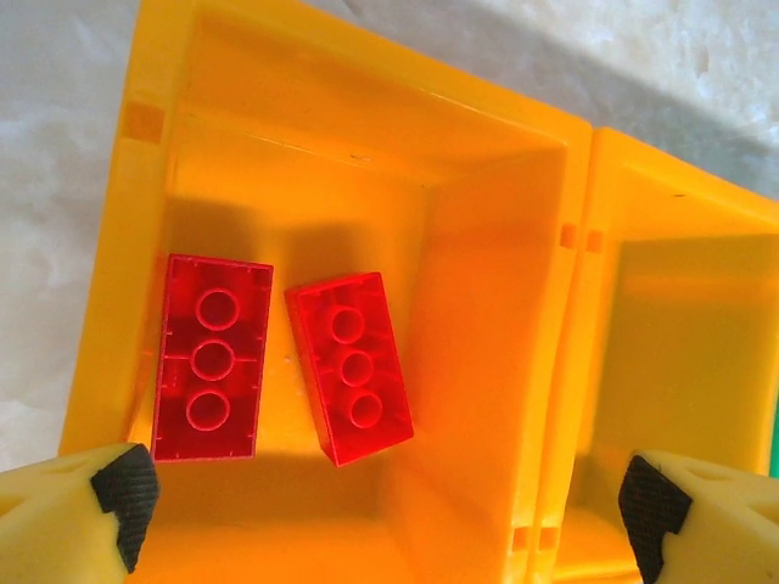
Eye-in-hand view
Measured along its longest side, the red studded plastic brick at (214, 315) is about 0.063 m.
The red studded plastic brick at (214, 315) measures 0.031 m across.
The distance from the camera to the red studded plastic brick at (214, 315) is 0.152 m.
